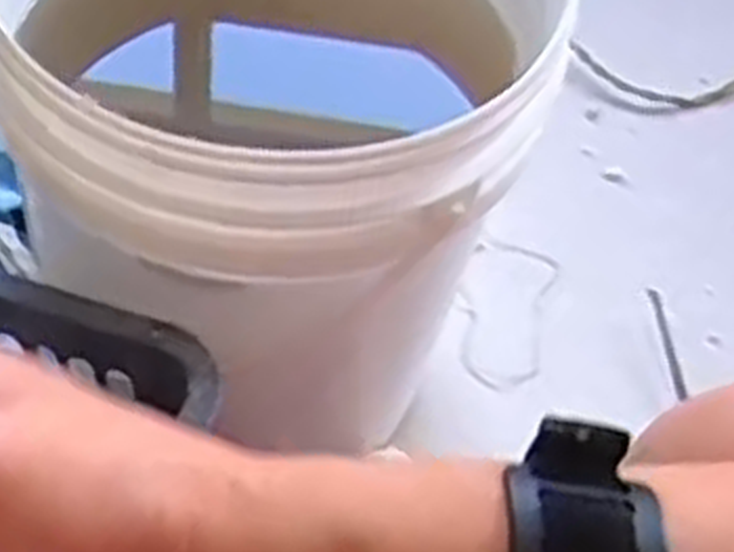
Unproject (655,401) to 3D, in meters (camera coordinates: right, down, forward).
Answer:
(0.209, 0.092, 0.973)

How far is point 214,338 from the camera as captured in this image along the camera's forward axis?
0.816 m

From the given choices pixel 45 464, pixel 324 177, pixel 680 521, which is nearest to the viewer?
pixel 45 464

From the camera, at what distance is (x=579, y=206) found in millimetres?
1032

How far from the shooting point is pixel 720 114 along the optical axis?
3.656ft

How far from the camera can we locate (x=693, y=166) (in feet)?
3.534

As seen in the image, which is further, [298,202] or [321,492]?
[298,202]

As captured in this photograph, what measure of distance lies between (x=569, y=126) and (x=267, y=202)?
1.899ft

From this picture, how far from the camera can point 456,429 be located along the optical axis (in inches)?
36.22

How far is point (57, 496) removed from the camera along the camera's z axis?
27.1 centimetres

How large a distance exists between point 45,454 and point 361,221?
0.319 metres

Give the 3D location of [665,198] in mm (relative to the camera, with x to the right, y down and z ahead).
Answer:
(238, -63, 1056)

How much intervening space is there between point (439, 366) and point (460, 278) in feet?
0.241

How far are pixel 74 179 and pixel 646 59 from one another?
100.5 centimetres

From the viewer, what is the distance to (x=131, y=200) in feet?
1.839

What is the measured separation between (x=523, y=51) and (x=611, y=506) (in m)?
0.448

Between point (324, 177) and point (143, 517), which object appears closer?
point (143, 517)

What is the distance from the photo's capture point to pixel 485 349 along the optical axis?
0.959 m

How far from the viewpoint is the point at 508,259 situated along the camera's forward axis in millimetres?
999

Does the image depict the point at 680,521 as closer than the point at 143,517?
No

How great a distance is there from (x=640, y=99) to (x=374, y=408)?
1.318ft

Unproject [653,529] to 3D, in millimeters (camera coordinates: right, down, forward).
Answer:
(65, 58, 306)

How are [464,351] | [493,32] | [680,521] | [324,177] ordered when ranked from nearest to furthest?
[680,521], [324,177], [493,32], [464,351]
